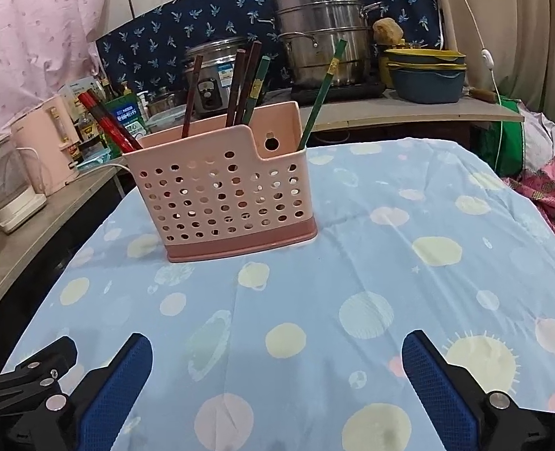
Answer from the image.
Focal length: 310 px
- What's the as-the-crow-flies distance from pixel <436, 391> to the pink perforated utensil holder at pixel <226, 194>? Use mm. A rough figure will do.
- 270 mm
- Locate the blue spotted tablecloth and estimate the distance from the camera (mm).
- <350, 289>, 270 mm
